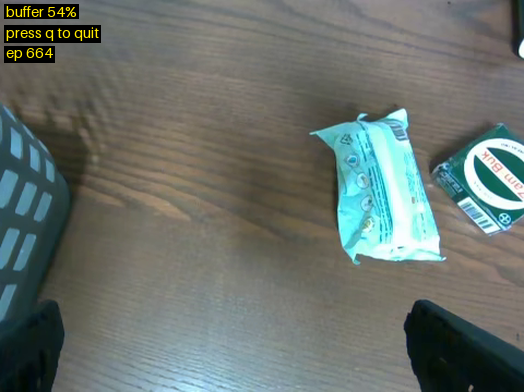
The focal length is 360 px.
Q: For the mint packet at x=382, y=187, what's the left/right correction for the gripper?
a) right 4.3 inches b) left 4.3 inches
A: a
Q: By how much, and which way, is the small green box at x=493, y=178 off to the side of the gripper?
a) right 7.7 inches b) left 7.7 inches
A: a
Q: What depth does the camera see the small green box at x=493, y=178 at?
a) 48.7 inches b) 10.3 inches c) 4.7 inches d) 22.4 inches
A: b
